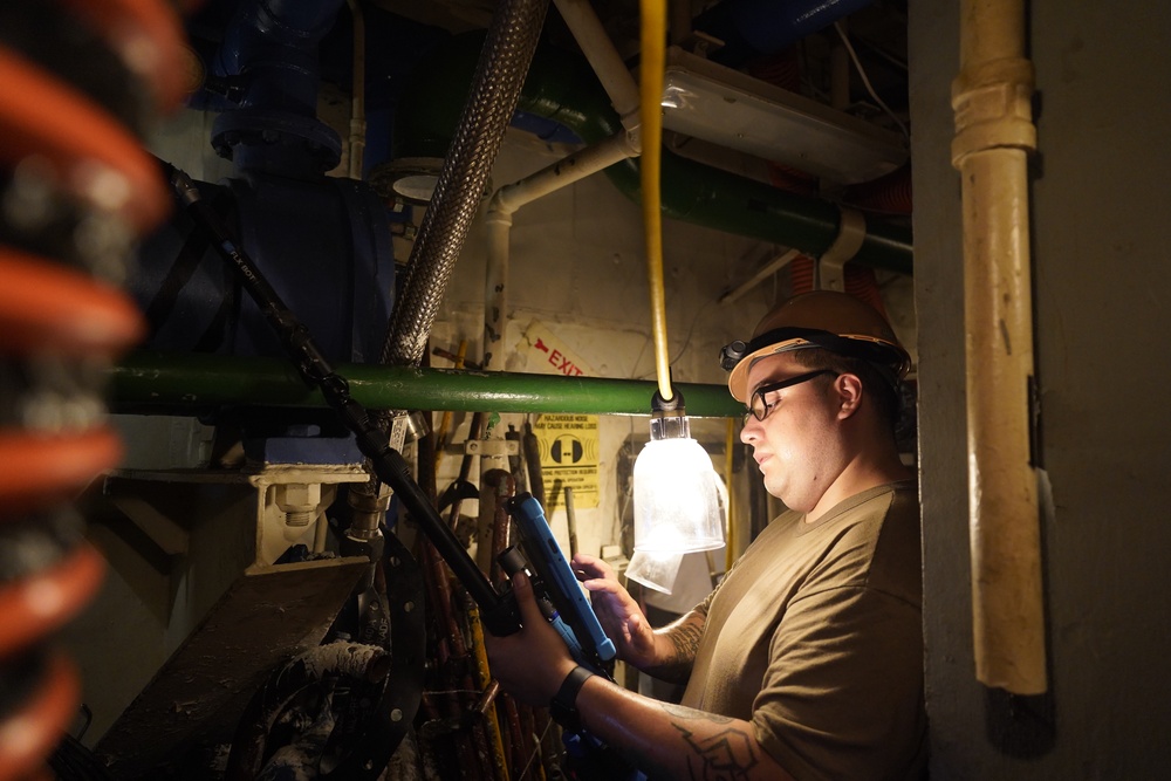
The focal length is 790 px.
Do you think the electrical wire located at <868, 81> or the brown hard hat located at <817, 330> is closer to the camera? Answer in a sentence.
It's the brown hard hat.
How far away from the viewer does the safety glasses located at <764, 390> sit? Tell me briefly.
Close to 4.0 ft.
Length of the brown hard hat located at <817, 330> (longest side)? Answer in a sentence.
I'd say 0.8 ft.
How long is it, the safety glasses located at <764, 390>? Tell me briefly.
Maybe 0.5 ft.
